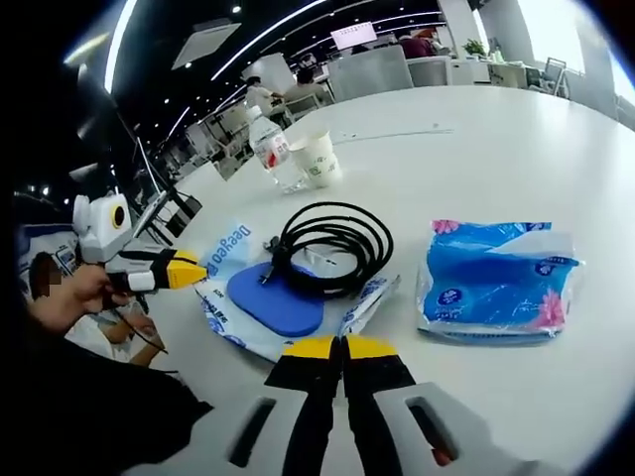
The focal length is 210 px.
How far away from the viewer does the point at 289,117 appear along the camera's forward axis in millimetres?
2683

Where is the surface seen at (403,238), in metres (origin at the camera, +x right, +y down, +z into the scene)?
(0.077, -0.003, 0.226)

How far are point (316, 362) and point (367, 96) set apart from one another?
113.7 centimetres

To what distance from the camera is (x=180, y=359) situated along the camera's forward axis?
0.220 metres

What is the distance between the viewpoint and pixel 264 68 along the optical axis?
3517 mm

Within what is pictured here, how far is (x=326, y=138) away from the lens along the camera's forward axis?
1.008 feet

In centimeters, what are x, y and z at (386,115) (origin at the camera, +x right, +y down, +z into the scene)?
(15.7, -38.0, 53.8)

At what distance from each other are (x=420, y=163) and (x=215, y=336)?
407mm

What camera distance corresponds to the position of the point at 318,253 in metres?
0.247

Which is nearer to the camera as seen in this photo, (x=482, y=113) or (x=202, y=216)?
(x=482, y=113)

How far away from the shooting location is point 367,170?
35.2cm

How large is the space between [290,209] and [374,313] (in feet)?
0.802

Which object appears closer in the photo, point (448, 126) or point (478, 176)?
point (478, 176)

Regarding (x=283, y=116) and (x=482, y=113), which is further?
(x=283, y=116)

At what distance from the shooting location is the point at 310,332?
0.181 meters

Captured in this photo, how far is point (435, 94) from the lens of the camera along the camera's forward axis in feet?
1.942

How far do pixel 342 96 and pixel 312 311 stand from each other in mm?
1253

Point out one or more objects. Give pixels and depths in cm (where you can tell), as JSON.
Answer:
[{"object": "blue tissue packet", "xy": [497, 283], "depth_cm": 12.1}, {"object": "coiled black cable", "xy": [332, 238]}, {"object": "blue-and-white wipes pack", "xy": [229, 254], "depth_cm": 23.2}]
